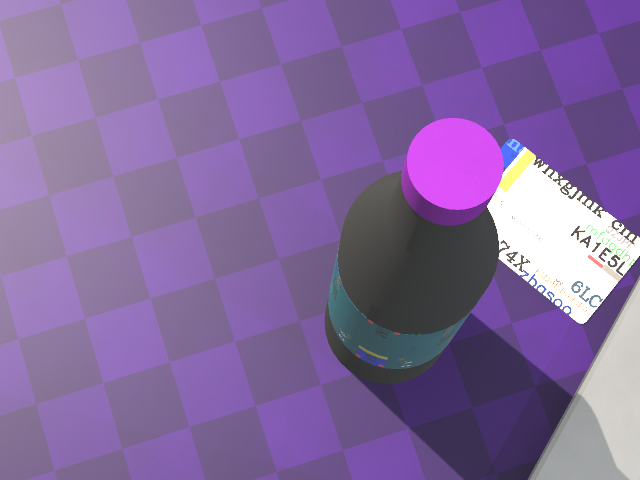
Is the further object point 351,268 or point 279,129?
point 279,129

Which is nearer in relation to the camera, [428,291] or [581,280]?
[428,291]

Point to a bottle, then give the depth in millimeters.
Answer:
(416,254), 448 millimeters

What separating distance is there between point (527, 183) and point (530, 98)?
46 millimetres

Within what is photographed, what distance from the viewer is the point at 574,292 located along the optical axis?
0.630 meters

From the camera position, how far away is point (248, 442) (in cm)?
60.5

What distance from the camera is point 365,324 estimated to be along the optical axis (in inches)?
20.29

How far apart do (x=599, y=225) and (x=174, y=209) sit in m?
0.209

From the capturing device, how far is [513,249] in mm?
635

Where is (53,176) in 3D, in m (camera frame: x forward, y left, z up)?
(0.636, 0.130, 0.031)

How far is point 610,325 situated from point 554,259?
0.041 meters

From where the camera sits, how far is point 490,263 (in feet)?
1.573

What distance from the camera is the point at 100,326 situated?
61.6cm

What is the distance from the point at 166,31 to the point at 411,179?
0.294 metres

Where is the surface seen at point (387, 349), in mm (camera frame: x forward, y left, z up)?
(538, -28, -45)

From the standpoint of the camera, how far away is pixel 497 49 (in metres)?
0.664

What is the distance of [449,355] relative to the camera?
62.0 cm

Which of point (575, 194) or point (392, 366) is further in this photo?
point (575, 194)
